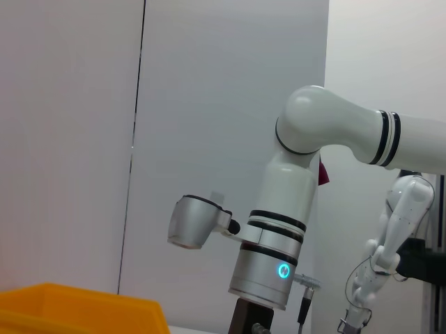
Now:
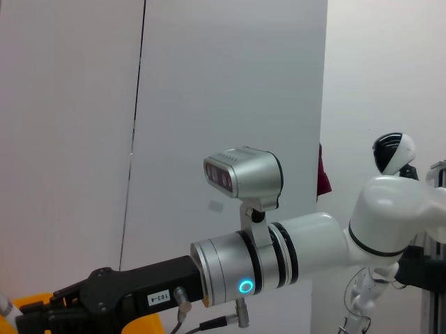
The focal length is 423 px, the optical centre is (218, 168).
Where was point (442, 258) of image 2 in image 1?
[443, 250]
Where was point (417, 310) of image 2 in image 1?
[418, 303]
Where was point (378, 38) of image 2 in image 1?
[381, 30]
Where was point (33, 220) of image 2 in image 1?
[34, 210]
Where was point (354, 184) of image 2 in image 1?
[356, 177]
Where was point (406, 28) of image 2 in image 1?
[409, 19]
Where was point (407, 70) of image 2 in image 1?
[409, 62]
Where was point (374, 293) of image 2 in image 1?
[375, 286]
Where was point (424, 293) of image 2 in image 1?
[425, 285]
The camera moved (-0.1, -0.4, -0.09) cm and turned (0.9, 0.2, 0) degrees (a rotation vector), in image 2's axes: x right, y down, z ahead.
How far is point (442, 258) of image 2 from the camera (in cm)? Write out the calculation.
In image 1: (443, 250)
Lens distortion: small
Corrected for the turn = (443, 250) rotated by (-0.9, -0.2, 0) degrees = (442, 257)
Parallax in y = 257 − 258 = -1 px, too small to triangulate
Depth by eye ≈ 200.9 cm
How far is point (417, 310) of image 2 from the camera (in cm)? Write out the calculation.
In image 1: (418, 303)
Lens distortion: small
Corrected for the turn = (418, 303) rotated by (-0.9, -0.2, 0) degrees = (417, 310)
Parallax in x = 417 − 417 = 0 px, too small to triangulate
Depth by eye ≈ 227.2 cm
